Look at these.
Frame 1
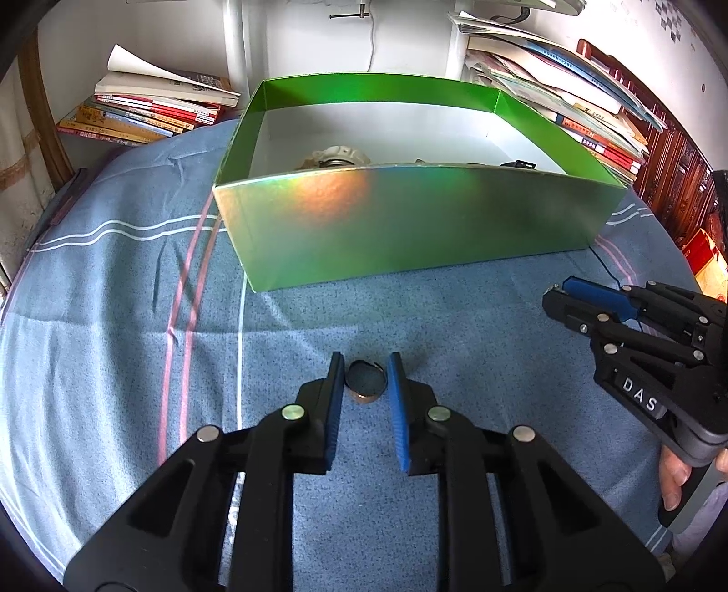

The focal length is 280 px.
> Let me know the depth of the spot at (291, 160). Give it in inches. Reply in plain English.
9.3 inches.
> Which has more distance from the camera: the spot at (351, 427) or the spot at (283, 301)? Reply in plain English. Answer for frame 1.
I think the spot at (283, 301).
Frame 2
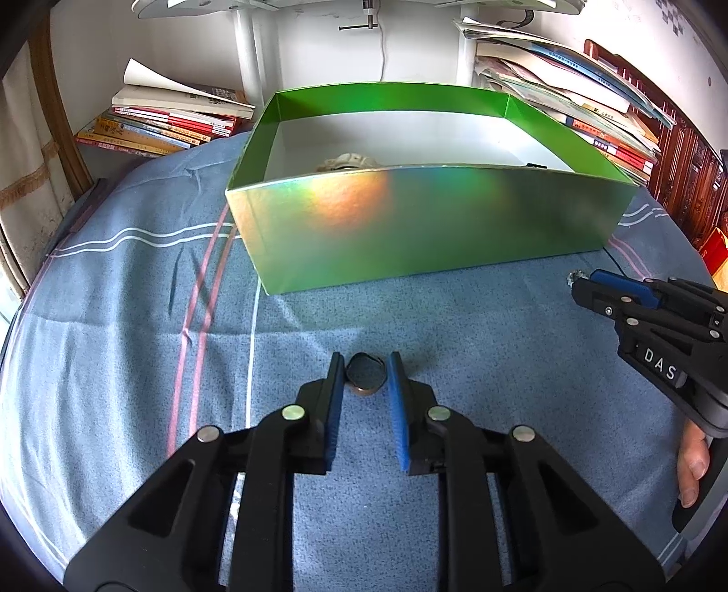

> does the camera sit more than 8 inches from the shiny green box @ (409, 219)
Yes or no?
No
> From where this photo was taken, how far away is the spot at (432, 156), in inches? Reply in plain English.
Looks like 10.3 inches.
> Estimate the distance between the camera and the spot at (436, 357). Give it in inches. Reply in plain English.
The depth is 5.3 inches.
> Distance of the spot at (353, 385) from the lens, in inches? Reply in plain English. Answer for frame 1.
That's 4.9 inches.
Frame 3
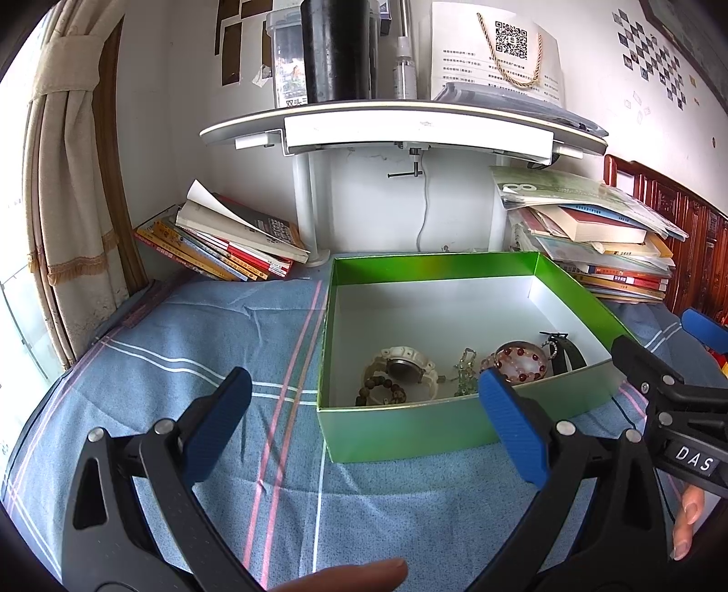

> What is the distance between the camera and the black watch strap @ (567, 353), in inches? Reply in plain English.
It's 8.2 inches away.
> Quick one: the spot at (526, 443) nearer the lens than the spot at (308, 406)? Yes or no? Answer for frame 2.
Yes
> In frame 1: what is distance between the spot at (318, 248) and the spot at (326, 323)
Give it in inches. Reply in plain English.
About 1.5 inches, straight-line.
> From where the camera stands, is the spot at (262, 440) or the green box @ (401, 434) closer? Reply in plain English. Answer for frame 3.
Going with the green box @ (401, 434).
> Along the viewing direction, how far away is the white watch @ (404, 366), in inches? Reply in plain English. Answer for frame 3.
Roughly 8.9 inches from the viewpoint.
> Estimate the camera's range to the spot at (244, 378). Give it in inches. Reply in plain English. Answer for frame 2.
The depth is 5.0 inches.
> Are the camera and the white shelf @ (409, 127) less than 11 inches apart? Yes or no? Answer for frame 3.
Yes
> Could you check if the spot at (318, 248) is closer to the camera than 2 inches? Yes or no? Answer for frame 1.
No
